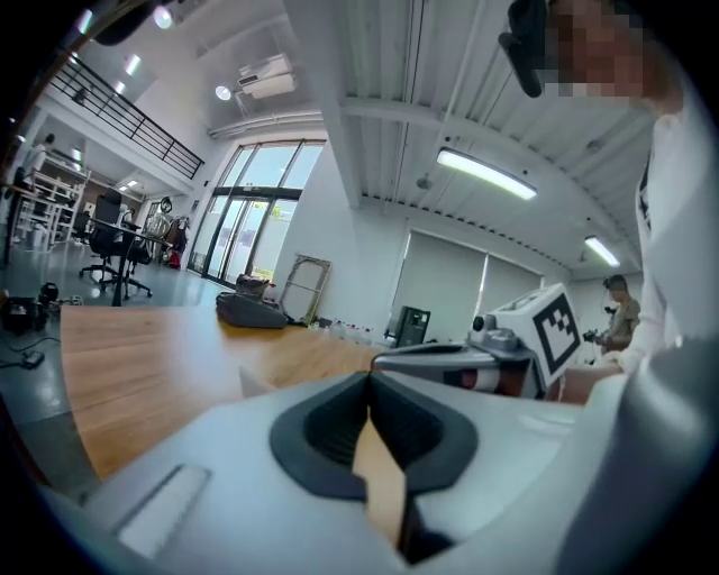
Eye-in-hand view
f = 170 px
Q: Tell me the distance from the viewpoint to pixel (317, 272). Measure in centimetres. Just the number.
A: 295.0
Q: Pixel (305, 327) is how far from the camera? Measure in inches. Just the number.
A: 38.6
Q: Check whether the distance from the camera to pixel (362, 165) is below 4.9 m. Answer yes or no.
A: Yes
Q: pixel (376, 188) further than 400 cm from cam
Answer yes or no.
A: No
